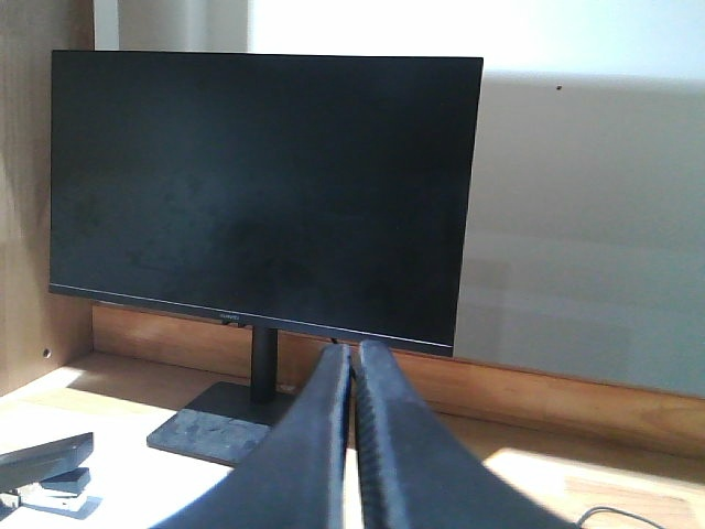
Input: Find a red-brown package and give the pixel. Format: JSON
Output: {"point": null}
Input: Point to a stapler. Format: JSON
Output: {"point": [43, 461]}
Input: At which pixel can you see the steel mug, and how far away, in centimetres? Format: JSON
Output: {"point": null, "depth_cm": null}
